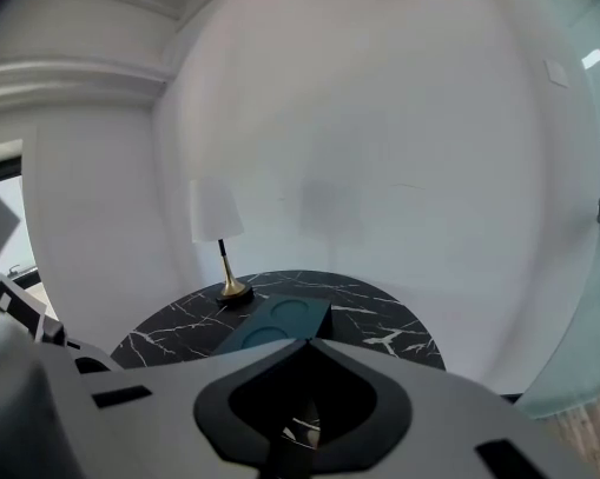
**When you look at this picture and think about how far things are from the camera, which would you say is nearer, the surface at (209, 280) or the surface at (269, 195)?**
surface at (269, 195)

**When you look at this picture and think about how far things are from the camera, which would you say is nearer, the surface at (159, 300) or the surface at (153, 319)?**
surface at (153, 319)

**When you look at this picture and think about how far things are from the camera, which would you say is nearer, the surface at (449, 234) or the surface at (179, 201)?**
surface at (449, 234)

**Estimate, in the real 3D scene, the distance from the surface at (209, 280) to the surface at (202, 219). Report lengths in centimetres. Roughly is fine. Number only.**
86

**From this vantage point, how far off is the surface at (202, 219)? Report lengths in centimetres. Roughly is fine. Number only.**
46

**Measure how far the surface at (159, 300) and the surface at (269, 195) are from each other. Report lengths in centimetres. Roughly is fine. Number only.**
146

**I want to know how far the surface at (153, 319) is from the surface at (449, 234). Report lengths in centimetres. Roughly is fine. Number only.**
97

